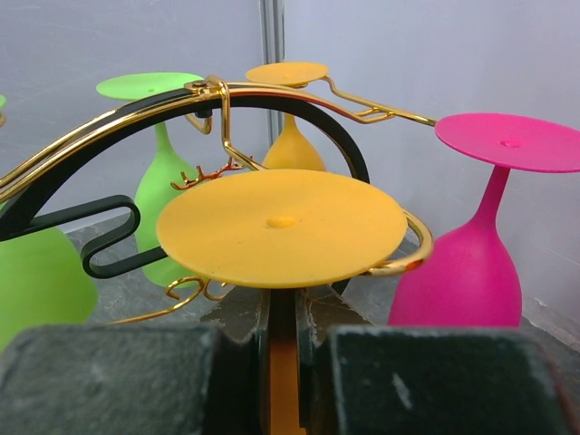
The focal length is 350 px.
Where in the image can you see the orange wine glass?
(282,227)

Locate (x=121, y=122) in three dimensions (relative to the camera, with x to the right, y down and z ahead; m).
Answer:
(-0.073, -0.042, 0.153)

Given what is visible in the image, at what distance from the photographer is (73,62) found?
0.537 metres

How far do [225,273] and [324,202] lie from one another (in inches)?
1.85

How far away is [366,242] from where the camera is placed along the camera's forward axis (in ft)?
0.319

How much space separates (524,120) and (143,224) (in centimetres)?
26.1

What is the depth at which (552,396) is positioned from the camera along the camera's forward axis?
3.1 centimetres

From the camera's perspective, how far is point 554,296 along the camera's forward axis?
0.373 metres

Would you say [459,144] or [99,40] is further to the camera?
[99,40]

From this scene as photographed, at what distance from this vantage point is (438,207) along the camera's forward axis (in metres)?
0.470

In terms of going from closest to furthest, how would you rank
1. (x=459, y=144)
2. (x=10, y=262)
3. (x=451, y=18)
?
(x=459, y=144) → (x=10, y=262) → (x=451, y=18)

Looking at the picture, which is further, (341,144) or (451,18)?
(451,18)

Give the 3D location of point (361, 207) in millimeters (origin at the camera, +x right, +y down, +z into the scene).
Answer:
(23, -4, 116)

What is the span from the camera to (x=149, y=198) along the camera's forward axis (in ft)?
0.874

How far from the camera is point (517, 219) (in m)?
0.382

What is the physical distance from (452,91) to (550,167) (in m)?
0.288

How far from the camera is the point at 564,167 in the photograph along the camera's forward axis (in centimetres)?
14.8

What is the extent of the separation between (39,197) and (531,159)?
21.6cm
